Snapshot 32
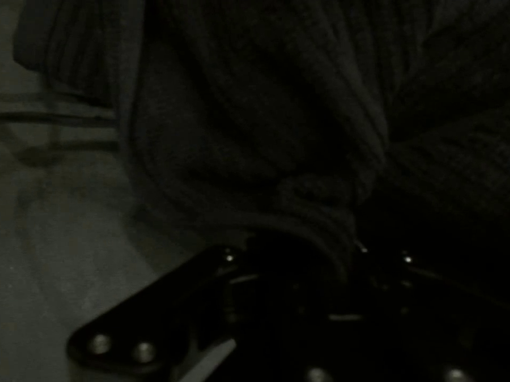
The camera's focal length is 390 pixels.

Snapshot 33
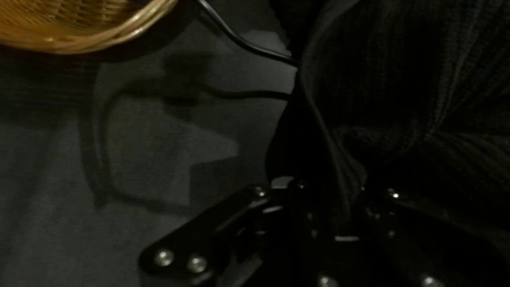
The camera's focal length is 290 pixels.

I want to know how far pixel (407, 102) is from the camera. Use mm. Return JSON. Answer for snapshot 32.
{"answer_mm": 145}
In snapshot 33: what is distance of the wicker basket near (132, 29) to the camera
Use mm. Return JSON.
{"answer_mm": 155}
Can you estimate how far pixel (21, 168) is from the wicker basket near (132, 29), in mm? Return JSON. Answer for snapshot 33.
{"answer_mm": 144}
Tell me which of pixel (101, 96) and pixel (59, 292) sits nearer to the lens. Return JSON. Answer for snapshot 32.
{"answer": "pixel (101, 96)"}
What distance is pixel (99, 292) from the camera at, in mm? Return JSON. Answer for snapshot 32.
{"answer_mm": 212}
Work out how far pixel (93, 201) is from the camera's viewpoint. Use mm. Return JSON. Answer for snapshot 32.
{"answer_mm": 199}
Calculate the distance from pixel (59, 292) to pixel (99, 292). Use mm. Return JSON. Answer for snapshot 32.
{"answer_mm": 27}
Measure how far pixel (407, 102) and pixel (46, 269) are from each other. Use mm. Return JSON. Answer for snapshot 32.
{"answer_mm": 203}
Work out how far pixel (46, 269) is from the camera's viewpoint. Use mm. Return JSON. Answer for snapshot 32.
{"answer_mm": 215}
